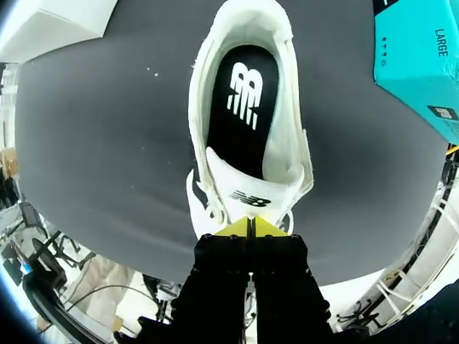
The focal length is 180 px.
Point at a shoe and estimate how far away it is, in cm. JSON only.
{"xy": [248, 135], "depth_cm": 19.7}
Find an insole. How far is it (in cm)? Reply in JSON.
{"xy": [244, 94], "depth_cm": 18.6}
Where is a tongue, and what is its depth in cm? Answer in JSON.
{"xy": [246, 195], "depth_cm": 10.3}
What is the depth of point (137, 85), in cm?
17.9
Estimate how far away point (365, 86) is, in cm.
21.2
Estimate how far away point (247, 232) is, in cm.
8.4
